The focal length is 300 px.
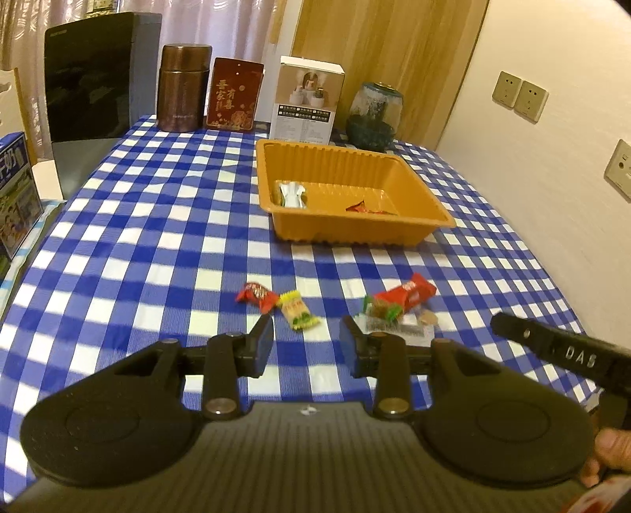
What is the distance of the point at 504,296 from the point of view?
1.278ft

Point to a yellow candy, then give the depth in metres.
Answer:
(298, 310), 0.292 metres

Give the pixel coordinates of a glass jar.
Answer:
(374,117)

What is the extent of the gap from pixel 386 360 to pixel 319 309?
0.234m

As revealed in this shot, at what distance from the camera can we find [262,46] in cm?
120.9

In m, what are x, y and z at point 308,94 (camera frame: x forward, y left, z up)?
(0.554, -0.002, 0.322)

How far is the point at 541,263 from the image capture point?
49.6cm

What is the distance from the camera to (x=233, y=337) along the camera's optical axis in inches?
3.76

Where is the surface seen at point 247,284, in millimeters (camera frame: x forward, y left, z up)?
(300, 63, -36)

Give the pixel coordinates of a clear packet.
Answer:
(409, 331)

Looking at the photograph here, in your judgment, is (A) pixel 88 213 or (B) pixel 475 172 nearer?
(A) pixel 88 213

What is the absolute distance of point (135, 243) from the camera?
31.3 centimetres

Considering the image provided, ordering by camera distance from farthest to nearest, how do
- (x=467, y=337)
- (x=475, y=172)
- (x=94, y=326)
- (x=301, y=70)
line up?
1. (x=475, y=172)
2. (x=301, y=70)
3. (x=467, y=337)
4. (x=94, y=326)

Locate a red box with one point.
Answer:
[235,94]

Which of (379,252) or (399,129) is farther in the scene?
(399,129)

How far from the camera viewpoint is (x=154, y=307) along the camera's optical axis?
26.0cm

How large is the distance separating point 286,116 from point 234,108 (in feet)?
0.390

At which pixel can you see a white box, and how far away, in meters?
[308, 105], 0.571 meters

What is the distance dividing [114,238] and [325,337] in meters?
0.278

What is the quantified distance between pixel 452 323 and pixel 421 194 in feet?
0.730

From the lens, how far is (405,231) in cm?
39.3

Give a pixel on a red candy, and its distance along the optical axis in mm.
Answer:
(256, 295), 285 mm

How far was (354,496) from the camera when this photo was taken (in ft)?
0.116
